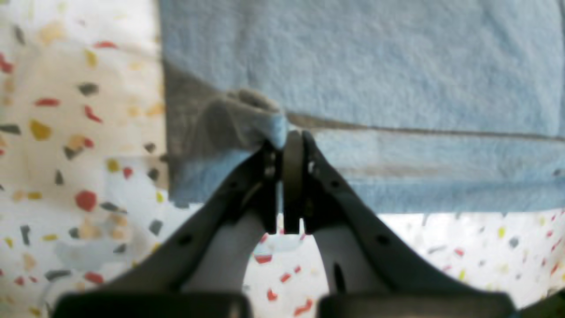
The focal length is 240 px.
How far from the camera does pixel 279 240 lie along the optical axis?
0.195m

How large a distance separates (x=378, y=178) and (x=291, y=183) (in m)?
0.115

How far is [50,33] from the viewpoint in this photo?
0.140m

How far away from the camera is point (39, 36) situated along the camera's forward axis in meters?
0.139

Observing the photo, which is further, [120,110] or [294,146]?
[120,110]

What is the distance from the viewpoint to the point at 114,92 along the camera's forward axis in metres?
0.153

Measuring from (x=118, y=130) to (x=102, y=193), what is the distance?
0.046 metres

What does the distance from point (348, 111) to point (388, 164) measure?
5.2cm

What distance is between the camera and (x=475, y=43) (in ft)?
0.622

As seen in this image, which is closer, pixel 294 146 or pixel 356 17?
pixel 294 146

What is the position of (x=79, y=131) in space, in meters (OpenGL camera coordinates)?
(-0.135, 0.019, -0.154)

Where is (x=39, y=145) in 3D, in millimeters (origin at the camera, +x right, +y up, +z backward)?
(-160, 10, -152)

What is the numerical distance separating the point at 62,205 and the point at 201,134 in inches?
4.23

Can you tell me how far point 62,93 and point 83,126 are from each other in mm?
23

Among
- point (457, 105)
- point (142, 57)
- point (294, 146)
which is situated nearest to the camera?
point (294, 146)

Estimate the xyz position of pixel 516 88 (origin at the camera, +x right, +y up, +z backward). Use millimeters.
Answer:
(188, 59, -193)

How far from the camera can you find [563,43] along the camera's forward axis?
198 mm

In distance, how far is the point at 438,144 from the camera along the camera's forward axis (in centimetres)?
19.2

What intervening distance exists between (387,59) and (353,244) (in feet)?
0.532

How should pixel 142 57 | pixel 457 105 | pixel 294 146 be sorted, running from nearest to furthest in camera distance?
pixel 294 146 < pixel 142 57 < pixel 457 105

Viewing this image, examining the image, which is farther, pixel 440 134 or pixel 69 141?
pixel 440 134

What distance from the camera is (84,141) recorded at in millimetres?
156

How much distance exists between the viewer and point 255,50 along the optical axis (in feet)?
0.533
